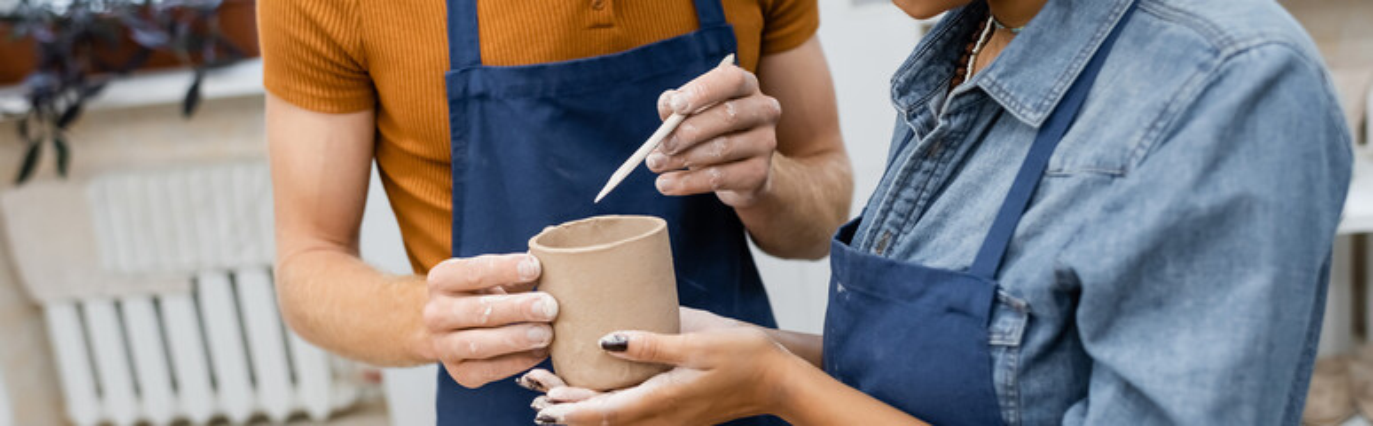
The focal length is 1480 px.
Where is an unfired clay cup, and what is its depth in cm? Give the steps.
Pixel: (605, 293)
Edge pixels: (598, 389), (612, 217)
Apparent size = sqrt((612 - 598)^2 + (389 - 217)^2) = 173 px
True size ≈ 9.8 cm
Distance = focal length * true size / apparent size = 1480 * 9.8 / 173 = 83.8 cm
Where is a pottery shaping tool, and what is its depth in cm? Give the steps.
Pixel: (648, 146)
Edge pixels: (595, 201), (733, 54)
Apparent size = sqrt((733 - 595)^2 + (201 - 54)^2) = 202 px
True size ≈ 12.3 cm
Distance = focal length * true size / apparent size = 1480 * 12.3 / 202 = 90.1 cm
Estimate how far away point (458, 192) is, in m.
1.038
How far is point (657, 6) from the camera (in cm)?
106.9
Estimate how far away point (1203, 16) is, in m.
0.723
